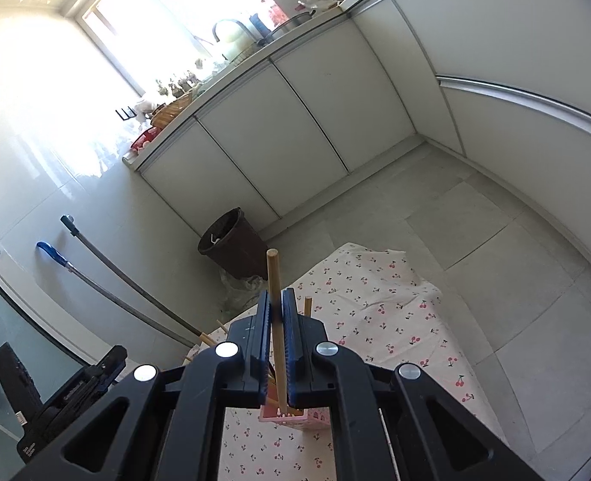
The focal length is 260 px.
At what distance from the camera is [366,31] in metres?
0.784

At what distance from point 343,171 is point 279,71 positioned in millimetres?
542

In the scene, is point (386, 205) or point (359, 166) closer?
point (386, 205)

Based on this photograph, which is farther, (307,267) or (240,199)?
(240,199)

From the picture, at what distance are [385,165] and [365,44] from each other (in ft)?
1.928

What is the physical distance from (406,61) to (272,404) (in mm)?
1050

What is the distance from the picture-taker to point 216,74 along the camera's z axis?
1.334 meters

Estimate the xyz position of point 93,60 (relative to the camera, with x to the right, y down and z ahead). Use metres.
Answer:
(-1.311, -1.197, 1.043)

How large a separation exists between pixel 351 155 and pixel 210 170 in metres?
0.649

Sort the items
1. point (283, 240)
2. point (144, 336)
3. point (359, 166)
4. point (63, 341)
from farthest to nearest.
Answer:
point (283, 240) > point (359, 166) > point (144, 336) > point (63, 341)

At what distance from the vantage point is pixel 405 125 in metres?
1.093

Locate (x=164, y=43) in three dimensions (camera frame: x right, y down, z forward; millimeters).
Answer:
(-848, -1307, 1227)

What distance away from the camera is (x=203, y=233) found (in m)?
1.308

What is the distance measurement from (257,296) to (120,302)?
1.867 feet

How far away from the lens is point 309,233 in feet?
4.083

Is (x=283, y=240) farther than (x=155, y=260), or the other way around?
(x=283, y=240)

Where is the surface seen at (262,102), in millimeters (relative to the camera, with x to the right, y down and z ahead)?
(-130, -572, 984)

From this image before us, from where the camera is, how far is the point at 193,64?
132.4 cm

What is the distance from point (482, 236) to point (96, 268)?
1213mm

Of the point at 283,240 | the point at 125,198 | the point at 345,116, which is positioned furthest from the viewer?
the point at 283,240

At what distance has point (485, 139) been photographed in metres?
0.604

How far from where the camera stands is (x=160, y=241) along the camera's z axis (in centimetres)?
103.4

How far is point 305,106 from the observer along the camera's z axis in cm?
101.4
